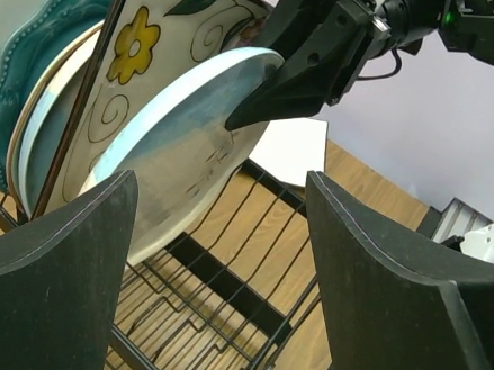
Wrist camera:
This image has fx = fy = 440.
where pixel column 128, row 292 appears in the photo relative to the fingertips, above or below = below
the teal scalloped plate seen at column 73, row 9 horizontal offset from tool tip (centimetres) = left 10.3
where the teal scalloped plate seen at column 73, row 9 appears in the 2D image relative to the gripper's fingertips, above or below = above
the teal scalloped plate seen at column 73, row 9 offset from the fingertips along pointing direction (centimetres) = 16.5
